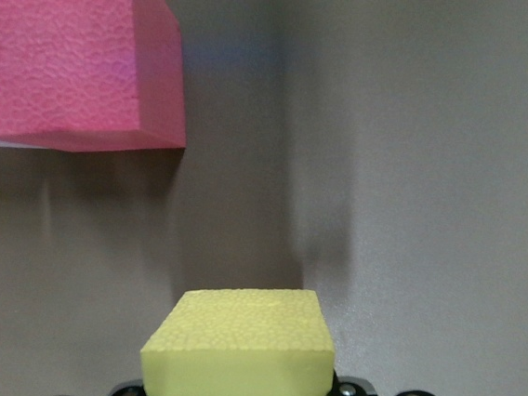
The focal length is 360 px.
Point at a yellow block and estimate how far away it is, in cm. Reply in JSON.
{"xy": [237, 364], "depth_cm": 10.2}
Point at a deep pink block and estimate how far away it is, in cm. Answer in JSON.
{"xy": [74, 74], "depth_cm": 12.4}
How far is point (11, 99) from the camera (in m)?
0.125
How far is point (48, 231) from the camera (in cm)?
18.5
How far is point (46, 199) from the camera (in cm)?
18.3
